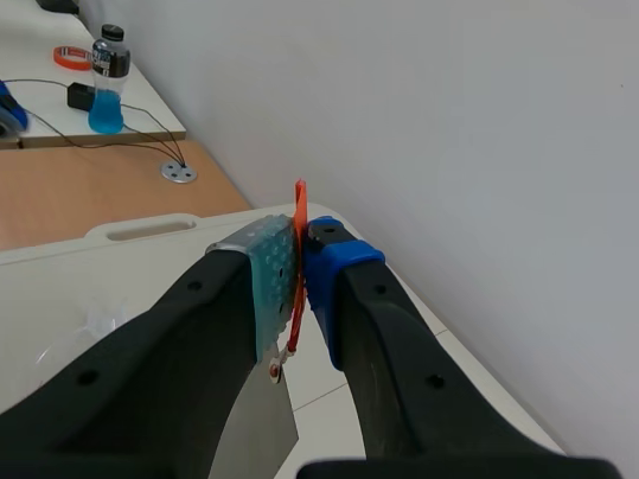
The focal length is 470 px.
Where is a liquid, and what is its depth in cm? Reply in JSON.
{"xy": [106, 115], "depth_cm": 99.7}
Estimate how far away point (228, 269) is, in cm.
9.4
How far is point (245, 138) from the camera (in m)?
0.98
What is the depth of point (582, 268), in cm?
54.4
